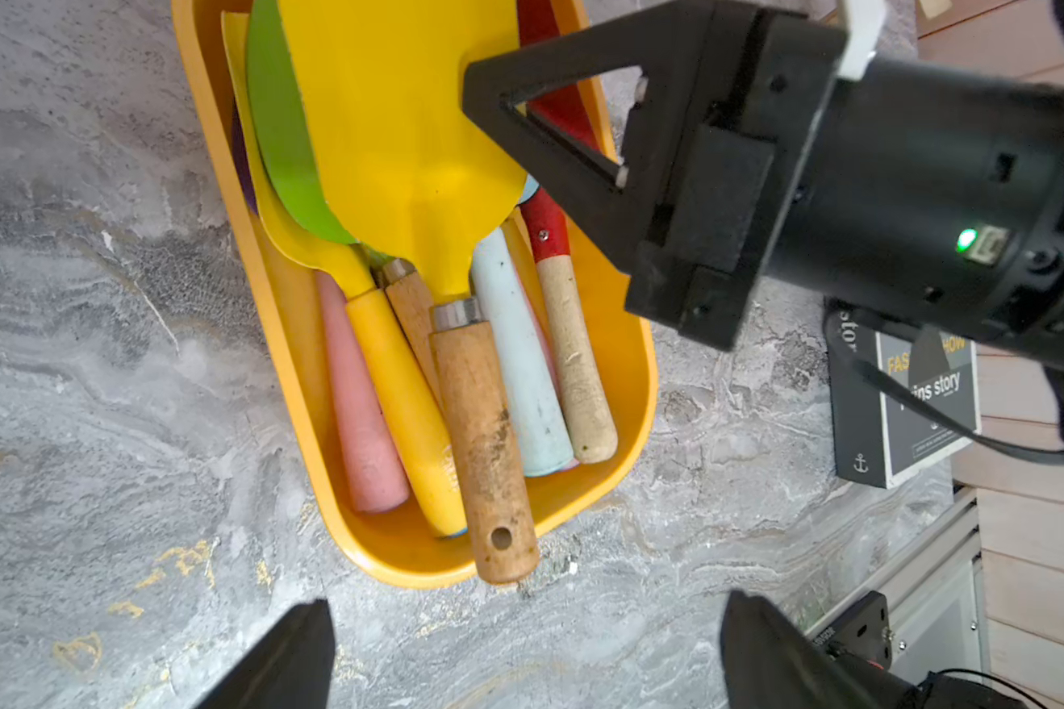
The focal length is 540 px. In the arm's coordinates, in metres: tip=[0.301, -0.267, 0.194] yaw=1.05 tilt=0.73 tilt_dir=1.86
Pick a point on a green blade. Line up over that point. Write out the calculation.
Green blade: pixel (278, 126)
Where the gripper would land: (335, 456)
Gap right in the image ≈ -0.029 m
Gap up in the image ≈ 0.105 m
Image right, in the arm's axes = (cos(yaw), sin(yaw)) = (cos(1.05), sin(1.05)) = (0.498, 0.867)
Image up, in the arm's axes = (-sin(yaw), cos(yaw)) = (-0.867, 0.498)
Move = gap right × image right + gap up × image up = -0.029 × (0.498, 0.867) + 0.105 × (-0.867, 0.498) = (-0.105, 0.027) m
Goal = tip + move = (0.301, -0.267) + (-0.105, 0.027) = (0.196, -0.240) m
Distance to move = √((-0.105)² + 0.027²) = 0.108 m
Lined up to begin with (within 0.02 m)? 0.108 ≥ 0.02, so no
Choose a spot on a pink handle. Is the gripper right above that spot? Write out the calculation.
Pink handle: pixel (359, 420)
Where the gripper would land: (335, 456)
Gap right in the image ≈ 0.008 m
Gap up in the image ≈ 0.014 m
Image right, in the arm's axes = (cos(yaw), sin(yaw)) = (cos(1.05), sin(1.05)) = (0.498, 0.867)
Image up, in the arm's axes = (-sin(yaw), cos(yaw)) = (-0.867, 0.498)
Move = gap right × image right + gap up × image up = 0.008 × (0.498, 0.867) + 0.014 × (-0.867, 0.498) = (-0.008, 0.014) m
Goal = tip + move = (0.301, -0.267) + (-0.008, 0.014) = (0.293, -0.253) m
Distance to move = √((-0.008)² + 0.014²) = 0.016 m
Lined up (within 0.02 m)? 0.016 < 0.02, so yes
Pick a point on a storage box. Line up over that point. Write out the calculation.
Storage box: pixel (391, 560)
Where the gripper would land: (335, 456)
Gap right in the image ≈ 0.013 m
Gap up in the image ≈ -0.031 m
Image right, in the arm's axes = (cos(yaw), sin(yaw)) = (cos(1.05), sin(1.05)) = (0.498, 0.867)
Image up, in the arm's axes = (-sin(yaw), cos(yaw)) = (-0.867, 0.498)
Move = gap right × image right + gap up × image up = 0.013 × (0.498, 0.867) + (-0.031) × (-0.867, 0.498) = (0.033, -0.004) m
Goal = tip + move = (0.301, -0.267) + (0.033, -0.004) = (0.334, -0.271) m
Distance to move = √(0.033² + (-0.004)²) = 0.033 m
Lined up to begin with (within 0.02 m)? 0.033 ≥ 0.02, so no
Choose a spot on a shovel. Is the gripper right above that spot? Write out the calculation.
Shovel: pixel (438, 218)
Where the gripper would land: (335, 456)
Gap right in the image ≈ 0.011 m
Gap up in the image ≈ 0.079 m
Image right, in the arm's axes = (cos(yaw), sin(yaw)) = (cos(1.05), sin(1.05)) = (0.498, 0.867)
Image up, in the arm's axes = (-sin(yaw), cos(yaw)) = (-0.867, 0.498)
Move = gap right × image right + gap up × image up = 0.011 × (0.498, 0.867) + 0.079 × (-0.867, 0.498) = (-0.063, 0.049) m
Goal = tip + move = (0.301, -0.267) + (-0.063, 0.049) = (0.238, -0.218) m
Distance to move = √((-0.063)² + 0.049²) = 0.080 m
Lined up (within 0.02 m)? 0.080 ≥ 0.02, so no
